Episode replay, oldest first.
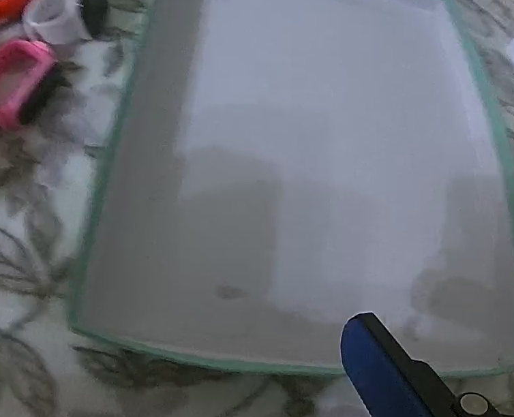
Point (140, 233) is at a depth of 19 cm.
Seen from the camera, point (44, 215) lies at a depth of 18 cm.
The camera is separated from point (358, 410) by 18 cm.
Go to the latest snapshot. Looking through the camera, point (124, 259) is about 18 cm away.
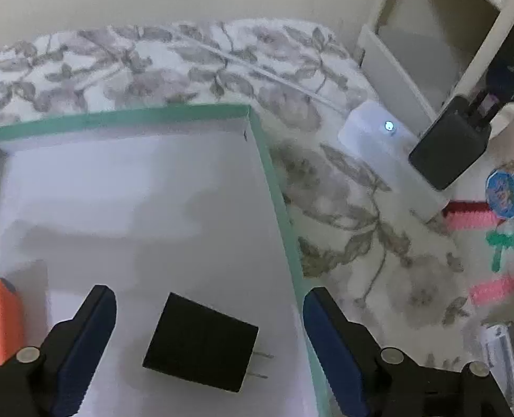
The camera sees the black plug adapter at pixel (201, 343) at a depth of 15 cm.
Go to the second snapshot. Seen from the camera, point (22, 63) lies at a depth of 26 cm.
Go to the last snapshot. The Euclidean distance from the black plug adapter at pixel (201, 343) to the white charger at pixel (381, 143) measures 21 cm.
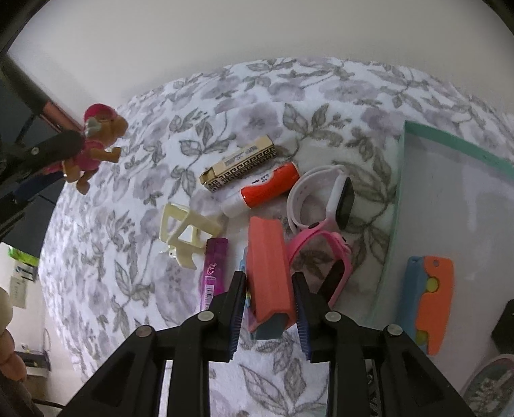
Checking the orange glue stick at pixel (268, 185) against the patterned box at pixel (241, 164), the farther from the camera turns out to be the patterned box.
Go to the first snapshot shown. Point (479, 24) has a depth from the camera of 34 cm.
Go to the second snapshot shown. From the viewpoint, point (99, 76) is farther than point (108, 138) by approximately 4 cm.
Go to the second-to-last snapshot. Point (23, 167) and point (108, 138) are 7 cm apart.
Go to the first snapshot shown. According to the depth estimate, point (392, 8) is 31 cm from the camera.
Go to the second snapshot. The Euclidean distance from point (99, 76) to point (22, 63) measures 11 cm.
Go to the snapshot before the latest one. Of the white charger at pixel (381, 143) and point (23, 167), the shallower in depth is point (23, 167).
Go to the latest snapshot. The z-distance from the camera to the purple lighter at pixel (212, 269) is 17 cm.
